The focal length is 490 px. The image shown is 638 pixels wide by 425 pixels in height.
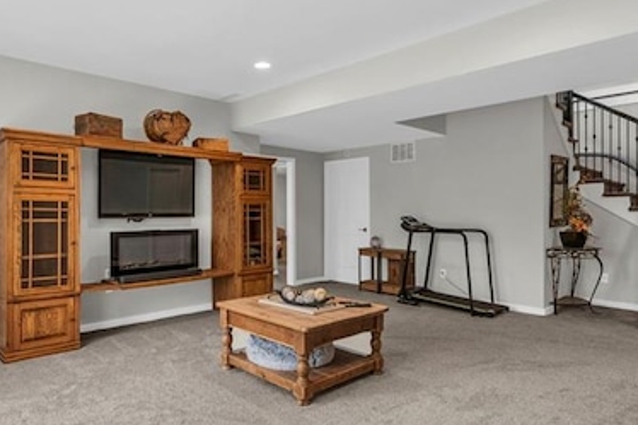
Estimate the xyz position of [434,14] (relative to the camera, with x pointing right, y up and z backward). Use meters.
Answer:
(0.77, 1.36, -3.47)

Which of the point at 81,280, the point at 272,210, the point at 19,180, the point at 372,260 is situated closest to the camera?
the point at 19,180

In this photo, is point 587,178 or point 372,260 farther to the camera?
point 372,260

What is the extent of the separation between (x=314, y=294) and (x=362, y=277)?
163 inches

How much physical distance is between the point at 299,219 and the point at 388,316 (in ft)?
8.74

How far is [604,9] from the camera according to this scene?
317cm

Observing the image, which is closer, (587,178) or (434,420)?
(434,420)

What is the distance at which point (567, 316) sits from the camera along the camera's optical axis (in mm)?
5776

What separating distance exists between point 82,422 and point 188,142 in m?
3.29

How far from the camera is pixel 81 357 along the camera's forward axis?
371cm

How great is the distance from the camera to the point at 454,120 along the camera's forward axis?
21.6ft

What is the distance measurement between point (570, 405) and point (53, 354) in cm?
370

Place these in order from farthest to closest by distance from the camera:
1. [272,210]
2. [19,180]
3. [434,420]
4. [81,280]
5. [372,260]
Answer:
1. [372,260]
2. [272,210]
3. [81,280]
4. [19,180]
5. [434,420]

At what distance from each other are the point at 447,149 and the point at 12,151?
5115 millimetres

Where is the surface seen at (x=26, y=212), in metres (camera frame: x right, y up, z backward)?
(-2.35, 0.00, -3.64)

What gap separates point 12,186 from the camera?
3.53 meters

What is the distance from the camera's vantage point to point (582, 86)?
4295 millimetres

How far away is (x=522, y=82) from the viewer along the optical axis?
13.4 feet

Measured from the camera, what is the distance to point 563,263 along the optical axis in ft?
21.6

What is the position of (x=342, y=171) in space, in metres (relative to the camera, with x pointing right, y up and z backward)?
(0.33, 0.66, -7.93)

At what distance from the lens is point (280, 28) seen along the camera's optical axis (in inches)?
141

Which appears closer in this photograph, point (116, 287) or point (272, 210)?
point (116, 287)

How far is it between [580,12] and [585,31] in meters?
0.13
